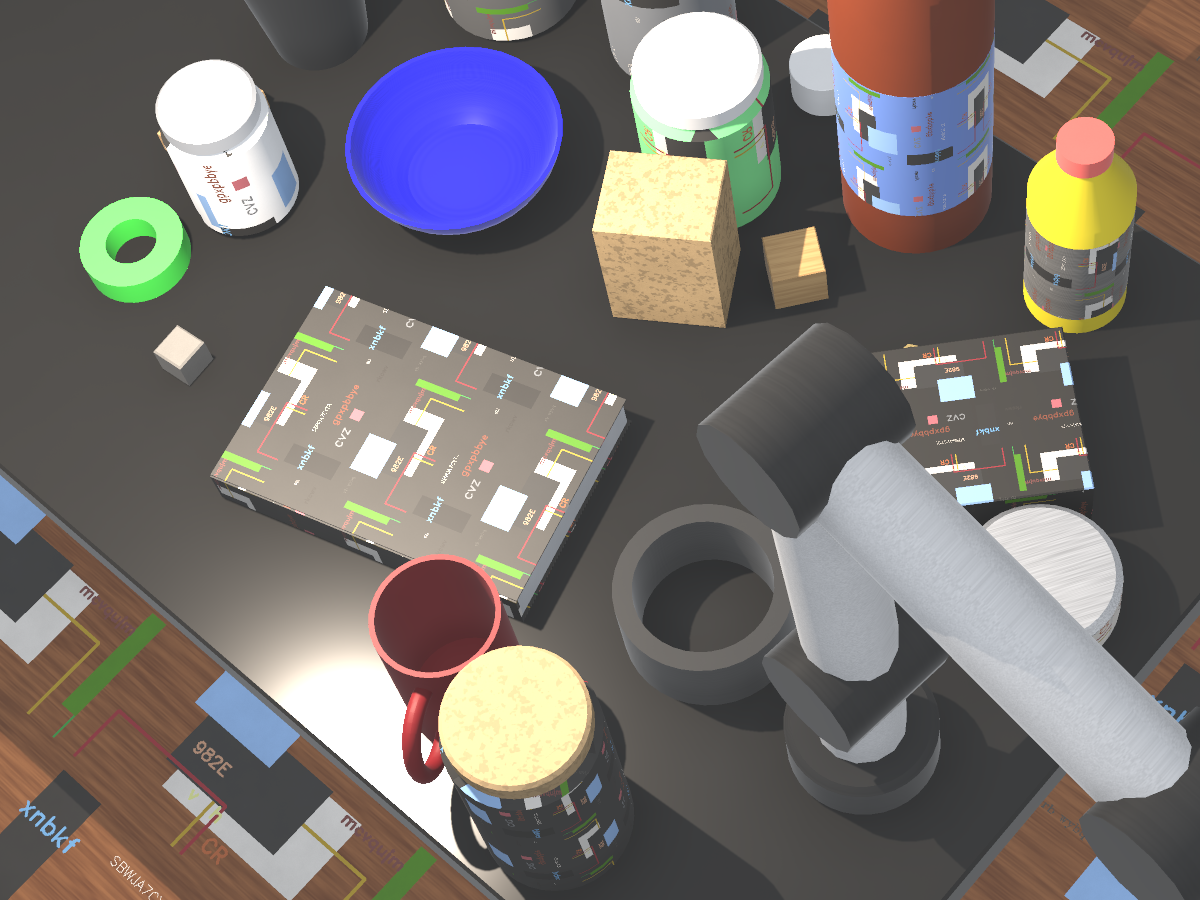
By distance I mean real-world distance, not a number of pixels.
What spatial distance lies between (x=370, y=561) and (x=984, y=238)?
1.323ft

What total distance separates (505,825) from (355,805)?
92.9 centimetres

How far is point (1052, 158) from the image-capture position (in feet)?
4.300

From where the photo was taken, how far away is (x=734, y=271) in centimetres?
144.5

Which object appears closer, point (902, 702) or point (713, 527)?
point (902, 702)

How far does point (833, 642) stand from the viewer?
3.732ft

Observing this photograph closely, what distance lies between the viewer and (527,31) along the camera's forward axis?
154.0 centimetres

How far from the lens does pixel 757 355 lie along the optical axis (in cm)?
142.4

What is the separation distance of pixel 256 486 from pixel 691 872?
333 mm

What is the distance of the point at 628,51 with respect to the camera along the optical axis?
58.90 inches

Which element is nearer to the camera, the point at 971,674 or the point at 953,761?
the point at 971,674

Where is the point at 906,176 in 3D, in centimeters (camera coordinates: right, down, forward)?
(17.1, -15.2, 137.2)

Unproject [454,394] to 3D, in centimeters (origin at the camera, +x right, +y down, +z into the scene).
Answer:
(-8.3, -3.2, 140.8)

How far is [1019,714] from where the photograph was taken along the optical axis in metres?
1.011

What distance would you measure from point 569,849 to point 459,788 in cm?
8.0

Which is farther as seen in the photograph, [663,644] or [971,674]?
[663,644]

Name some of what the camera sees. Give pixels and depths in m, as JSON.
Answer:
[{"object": "cube", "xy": [795, 267], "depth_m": 1.411}, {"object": "mug", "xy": [433, 636], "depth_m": 1.345}]

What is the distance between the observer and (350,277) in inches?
58.50
